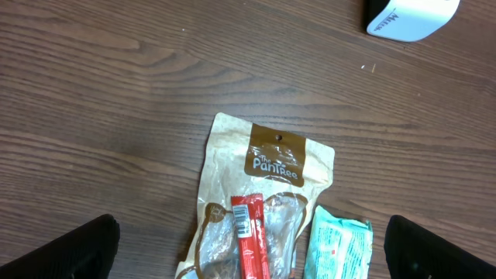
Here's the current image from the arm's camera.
- To reach the teal packet, does the gripper need to move down or up in the image?
- down
- Is the brown snack pouch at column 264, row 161 close enough for the gripper's fingertips, given they can travel 38 cm at most?
- yes
- The brown snack pouch is the target. Which way does the teal packet have to move in the image to reach it, right or left?
- left
